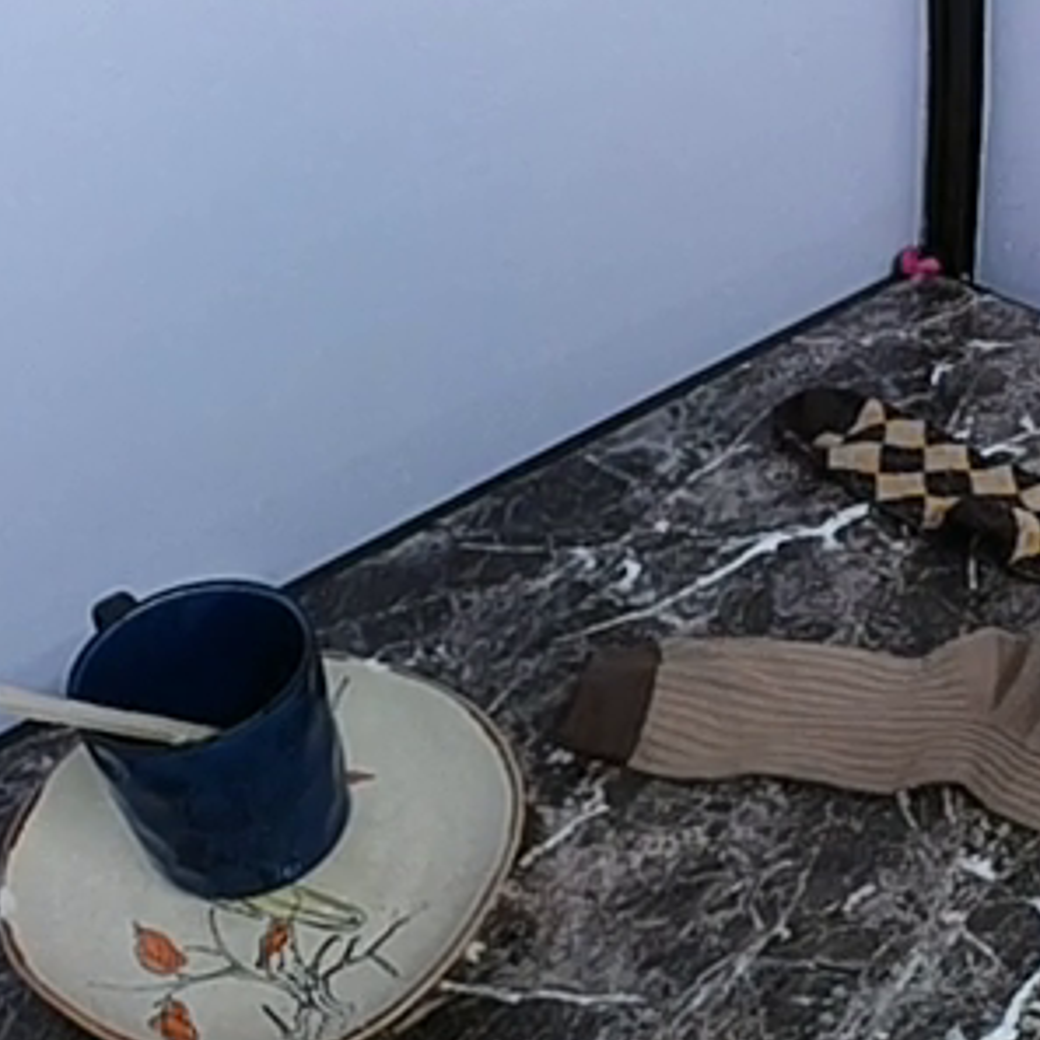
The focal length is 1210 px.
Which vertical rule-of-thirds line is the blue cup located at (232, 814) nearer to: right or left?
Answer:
left
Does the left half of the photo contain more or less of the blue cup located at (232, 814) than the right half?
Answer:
more
